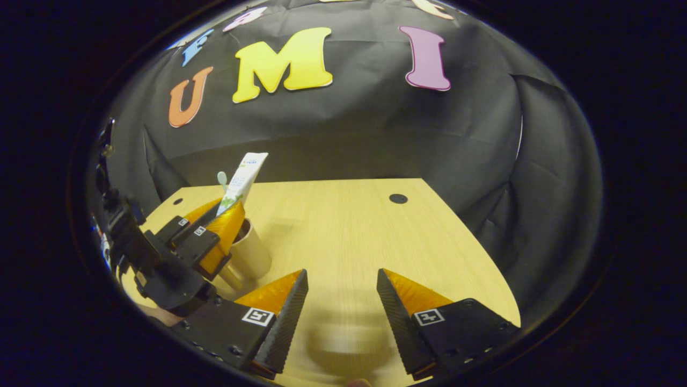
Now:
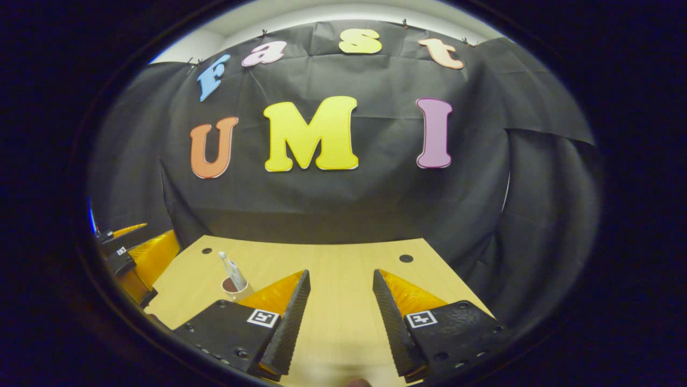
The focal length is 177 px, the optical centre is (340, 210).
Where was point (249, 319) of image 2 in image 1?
on the gripper
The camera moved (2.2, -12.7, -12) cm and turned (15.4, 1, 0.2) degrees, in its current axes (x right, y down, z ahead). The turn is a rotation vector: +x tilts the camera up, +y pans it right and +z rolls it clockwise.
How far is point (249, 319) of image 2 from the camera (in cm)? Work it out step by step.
Match in image 1: it moves with the camera, so can't triangulate
Estimated depth: about 5.9 cm
